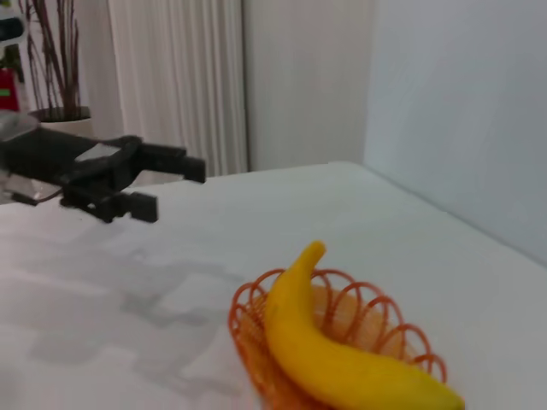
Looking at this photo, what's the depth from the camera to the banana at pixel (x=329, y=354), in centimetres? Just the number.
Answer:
31.8
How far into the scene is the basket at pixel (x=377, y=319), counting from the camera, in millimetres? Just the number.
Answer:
389
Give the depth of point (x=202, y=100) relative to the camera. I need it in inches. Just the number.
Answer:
71.6
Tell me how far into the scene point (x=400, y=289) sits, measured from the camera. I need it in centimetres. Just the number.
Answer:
47.7
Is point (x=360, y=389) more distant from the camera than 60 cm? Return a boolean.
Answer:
False
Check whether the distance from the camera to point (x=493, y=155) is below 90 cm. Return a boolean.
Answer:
True
